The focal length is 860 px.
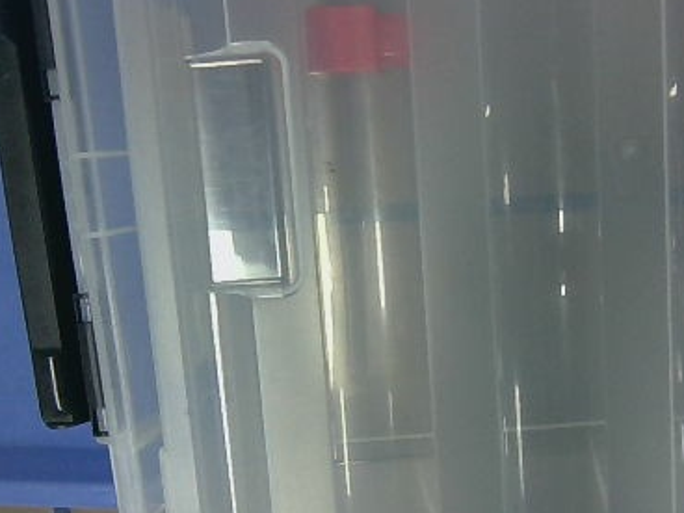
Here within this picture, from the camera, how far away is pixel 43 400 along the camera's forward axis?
1.119 feet

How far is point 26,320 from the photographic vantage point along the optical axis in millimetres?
339

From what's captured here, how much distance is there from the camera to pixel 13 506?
48.7 centimetres

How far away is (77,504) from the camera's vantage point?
1.600 ft

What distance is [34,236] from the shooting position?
334mm

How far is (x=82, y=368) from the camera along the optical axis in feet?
1.064
